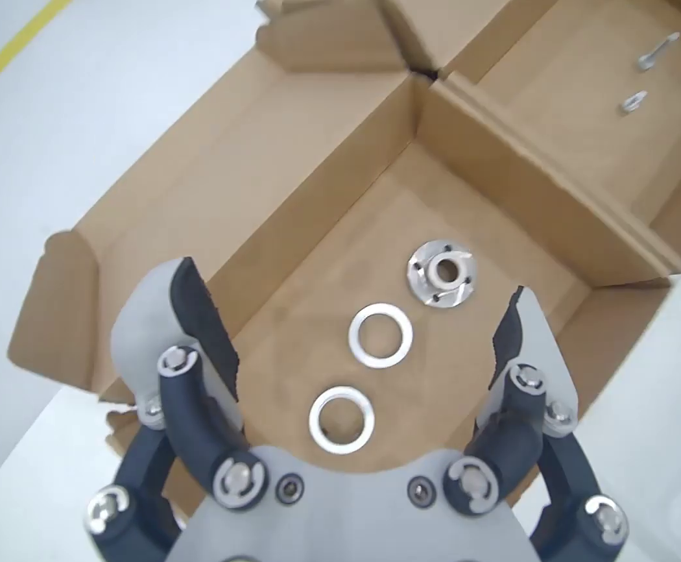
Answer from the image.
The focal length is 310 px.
Q1. Of the spot at (661, 232) and the spot at (374, 10), which lies nearer to the camera?
A) the spot at (374, 10) B) the spot at (661, 232)
A1. A)

Q2. Of the flanged hub @ (441, 276) and the spot at (203, 5), which lies nearer to the camera?
A) the spot at (203, 5) B) the flanged hub @ (441, 276)
A2. B)

Q3. Of the spot at (394, 243) and the spot at (31, 243), which lies nearer to the camera?
A) the spot at (31, 243) B) the spot at (394, 243)
A3. B)

Q4. What distance is the spot at (672, 394) from the camera at?
A) 35.1 centimeters B) 52.8 centimeters C) 79.4 centimeters D) 23.4 centimeters
A4. D)

Q5. How far is it from the flanged hub @ (441, 276) over to the spot at (203, 5)?
A) 316.2 centimeters B) 143.9 centimeters
A5. B)

Q6. Estimate how far from the lens the spot at (362, 280) is.
A) 50.6 centimeters B) 26.1 centimeters
A6. B)

